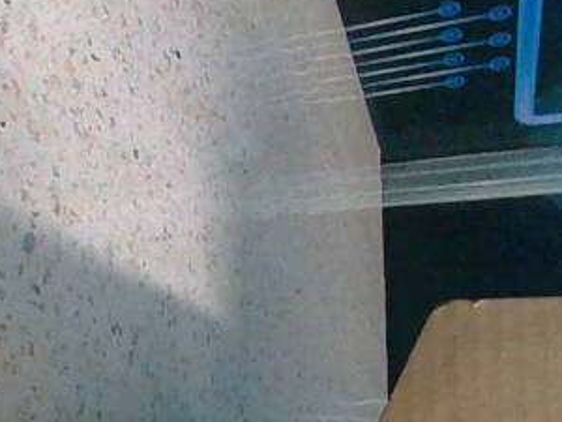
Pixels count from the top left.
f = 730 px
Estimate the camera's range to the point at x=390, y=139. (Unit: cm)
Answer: That's 83.5 centimeters.
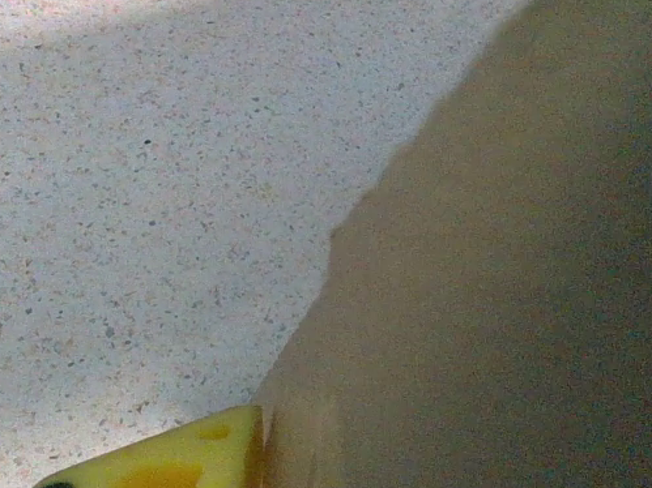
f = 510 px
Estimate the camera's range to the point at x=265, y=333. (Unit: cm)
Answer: That's 26.2 centimeters.
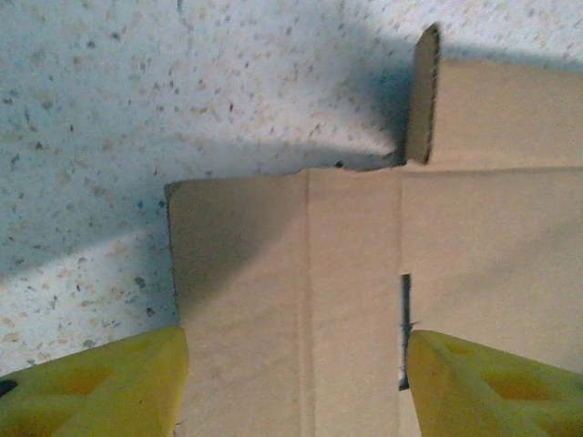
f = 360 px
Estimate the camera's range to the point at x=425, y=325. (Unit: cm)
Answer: That's 18.0 centimeters.
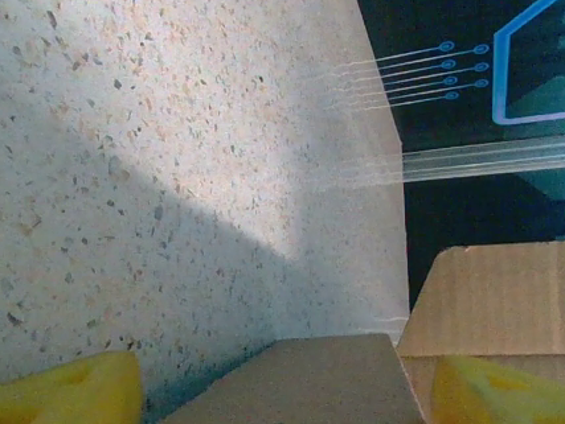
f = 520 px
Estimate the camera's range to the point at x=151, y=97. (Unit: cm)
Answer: That's 15.6 centimeters.
